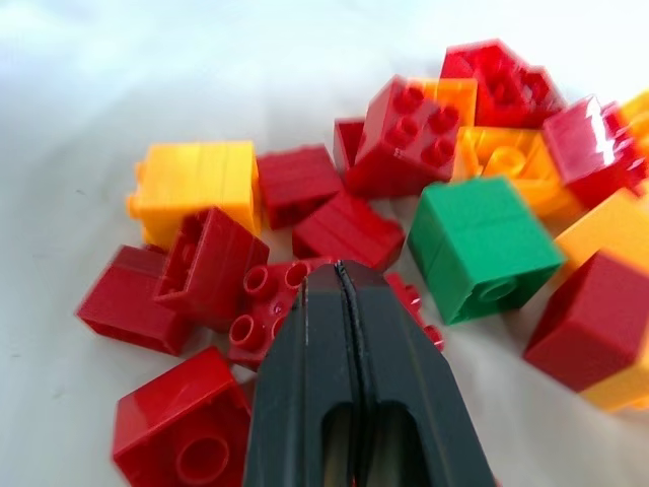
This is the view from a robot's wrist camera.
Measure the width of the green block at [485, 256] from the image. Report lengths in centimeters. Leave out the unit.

4.0

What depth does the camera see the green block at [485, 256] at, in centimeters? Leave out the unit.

11.6

